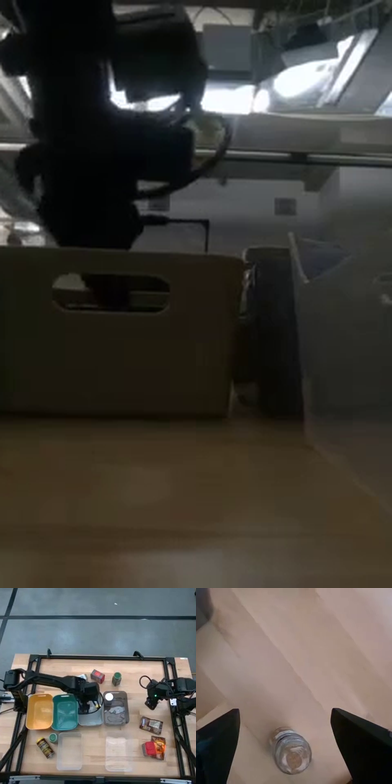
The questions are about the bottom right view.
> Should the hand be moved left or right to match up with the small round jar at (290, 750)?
Right
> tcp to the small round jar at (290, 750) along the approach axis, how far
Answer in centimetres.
4.8 centimetres
